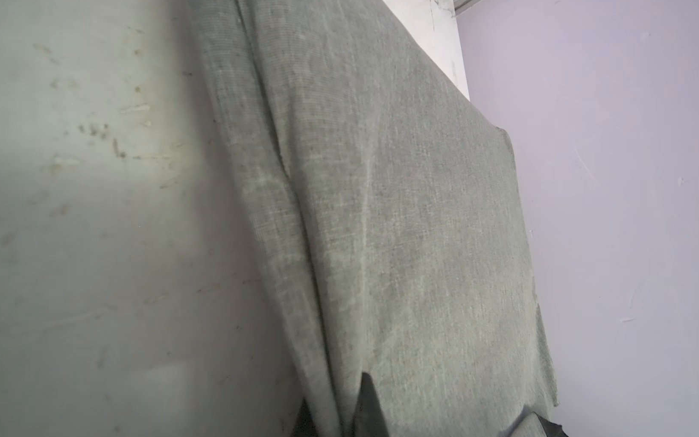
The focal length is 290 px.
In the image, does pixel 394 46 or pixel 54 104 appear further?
pixel 394 46

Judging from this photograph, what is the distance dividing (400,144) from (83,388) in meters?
0.13

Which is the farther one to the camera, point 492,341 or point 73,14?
point 492,341

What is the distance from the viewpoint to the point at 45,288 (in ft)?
0.20

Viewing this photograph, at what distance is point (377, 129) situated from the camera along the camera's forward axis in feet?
0.40

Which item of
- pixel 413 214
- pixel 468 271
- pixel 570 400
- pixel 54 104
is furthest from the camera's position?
pixel 570 400

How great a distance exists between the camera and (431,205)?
152 millimetres

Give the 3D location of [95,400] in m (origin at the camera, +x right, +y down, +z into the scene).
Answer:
(-0.060, 0.040, 0.065)

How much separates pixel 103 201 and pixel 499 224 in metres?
0.26

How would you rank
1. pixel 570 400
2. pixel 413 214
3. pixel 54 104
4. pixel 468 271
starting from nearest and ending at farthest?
pixel 54 104 → pixel 413 214 → pixel 468 271 → pixel 570 400

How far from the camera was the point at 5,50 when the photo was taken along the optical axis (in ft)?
0.21

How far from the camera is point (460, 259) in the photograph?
0.17 m

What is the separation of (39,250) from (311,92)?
0.249 ft

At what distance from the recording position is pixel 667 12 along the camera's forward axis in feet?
1.13

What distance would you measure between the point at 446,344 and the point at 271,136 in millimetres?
120

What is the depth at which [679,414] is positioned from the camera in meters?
0.35

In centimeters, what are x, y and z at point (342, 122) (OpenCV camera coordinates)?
(-0.2, -3.0, 9.6)

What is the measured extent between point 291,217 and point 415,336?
78 mm

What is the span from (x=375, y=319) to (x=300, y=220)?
5.0 centimetres

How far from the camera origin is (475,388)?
0.514 ft

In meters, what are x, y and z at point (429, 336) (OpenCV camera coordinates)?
(0.037, 0.050, 0.130)

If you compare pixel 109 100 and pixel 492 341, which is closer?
pixel 109 100

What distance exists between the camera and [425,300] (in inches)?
5.16
